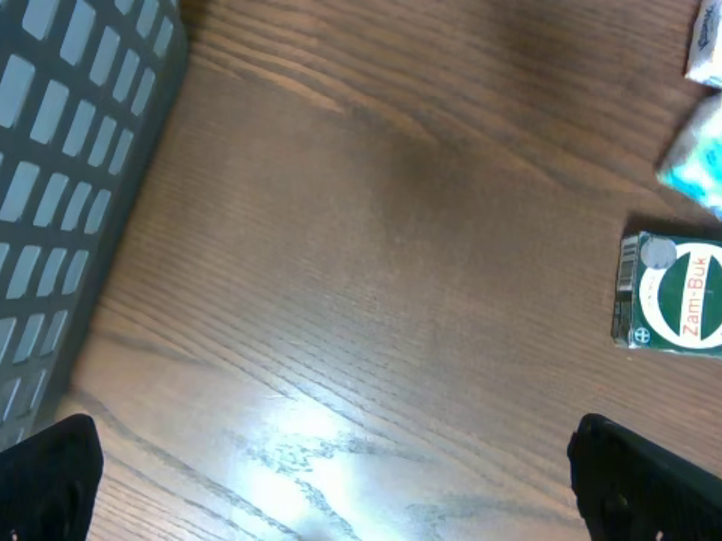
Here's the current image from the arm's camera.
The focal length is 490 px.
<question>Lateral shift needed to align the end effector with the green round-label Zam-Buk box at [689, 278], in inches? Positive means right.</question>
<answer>+8</answer>
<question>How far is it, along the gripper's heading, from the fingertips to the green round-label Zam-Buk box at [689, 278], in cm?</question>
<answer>16</answer>
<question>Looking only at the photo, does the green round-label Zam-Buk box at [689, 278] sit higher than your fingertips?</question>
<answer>yes</answer>
